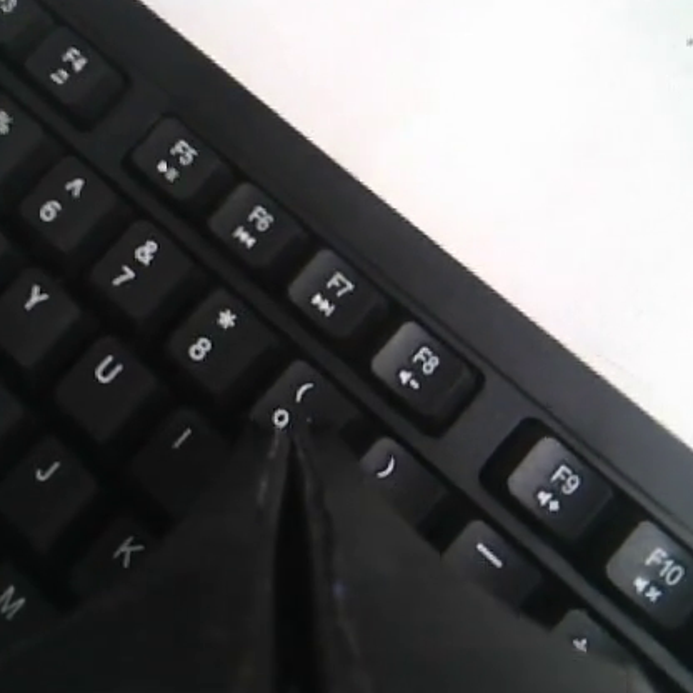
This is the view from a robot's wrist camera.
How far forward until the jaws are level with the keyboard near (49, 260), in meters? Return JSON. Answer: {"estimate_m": 0.042}
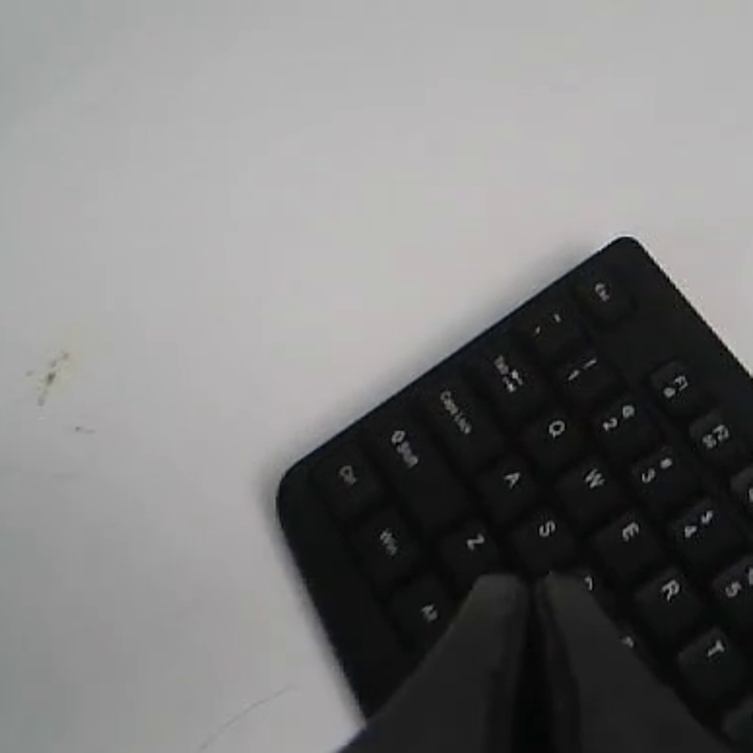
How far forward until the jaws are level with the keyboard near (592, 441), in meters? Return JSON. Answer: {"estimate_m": 0.158}
